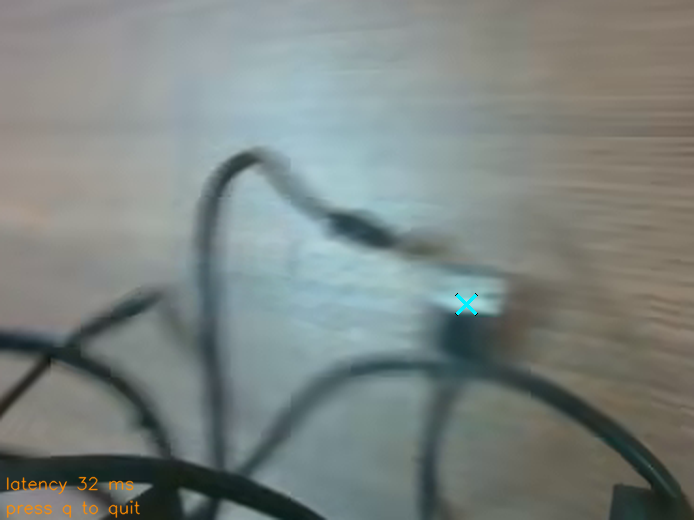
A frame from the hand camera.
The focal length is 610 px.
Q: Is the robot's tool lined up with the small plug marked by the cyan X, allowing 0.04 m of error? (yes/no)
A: Yes.
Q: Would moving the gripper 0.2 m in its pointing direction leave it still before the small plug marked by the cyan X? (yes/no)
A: No.
